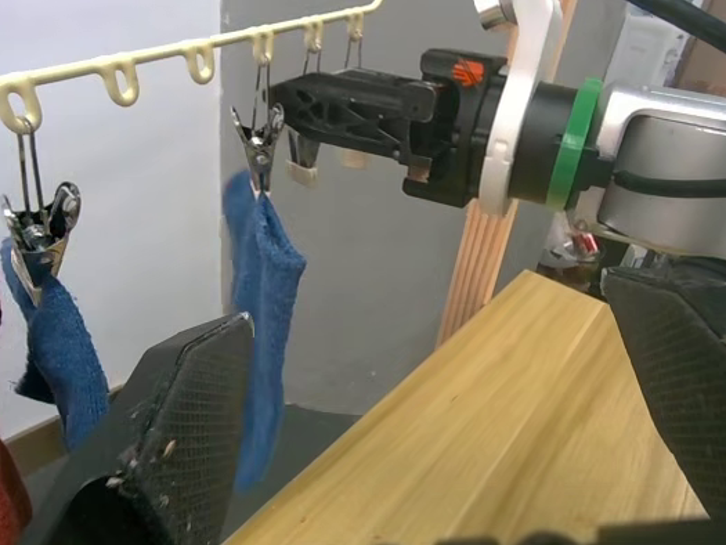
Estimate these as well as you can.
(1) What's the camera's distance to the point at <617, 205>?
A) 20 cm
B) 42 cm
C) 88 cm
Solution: A)
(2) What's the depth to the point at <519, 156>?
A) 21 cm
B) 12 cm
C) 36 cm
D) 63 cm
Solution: A)
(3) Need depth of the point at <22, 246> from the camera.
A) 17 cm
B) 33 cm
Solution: A)
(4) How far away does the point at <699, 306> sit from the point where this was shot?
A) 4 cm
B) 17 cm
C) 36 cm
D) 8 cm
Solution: D)
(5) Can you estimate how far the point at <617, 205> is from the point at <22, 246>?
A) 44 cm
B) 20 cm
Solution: B)
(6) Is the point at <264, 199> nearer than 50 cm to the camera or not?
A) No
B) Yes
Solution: B)
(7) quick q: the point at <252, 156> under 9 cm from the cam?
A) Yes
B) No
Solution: B)
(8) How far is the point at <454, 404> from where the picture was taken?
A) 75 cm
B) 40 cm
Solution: B)
